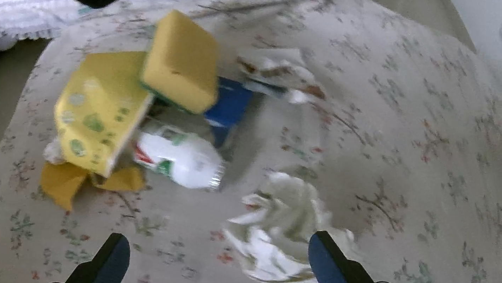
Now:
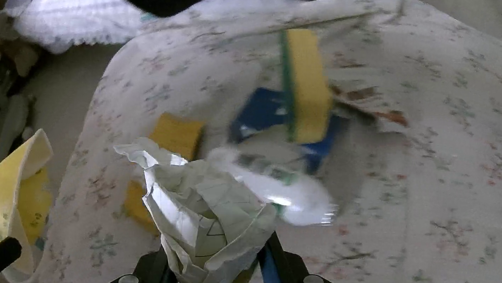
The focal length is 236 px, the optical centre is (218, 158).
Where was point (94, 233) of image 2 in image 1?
[15, 215]
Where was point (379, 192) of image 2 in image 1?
[291, 164]
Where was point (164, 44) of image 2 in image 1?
[93, 32]
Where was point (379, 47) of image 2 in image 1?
[302, 31]
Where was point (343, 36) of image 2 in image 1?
[265, 21]
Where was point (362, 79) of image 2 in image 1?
[279, 58]
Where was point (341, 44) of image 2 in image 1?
[262, 28]
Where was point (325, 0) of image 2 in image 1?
out of view
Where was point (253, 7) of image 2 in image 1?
out of view
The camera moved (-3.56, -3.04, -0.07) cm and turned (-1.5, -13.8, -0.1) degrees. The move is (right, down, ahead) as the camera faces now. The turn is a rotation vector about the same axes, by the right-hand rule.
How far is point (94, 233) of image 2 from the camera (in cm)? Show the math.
Match in image 1: (15, 215)
Lens distortion: too large to triangulate
Estimated depth ≈ 25.6 cm
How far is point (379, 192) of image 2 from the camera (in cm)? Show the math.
Match in image 1: (291, 164)
Lens distortion: too large to triangulate
Estimated depth ≈ 17.3 cm
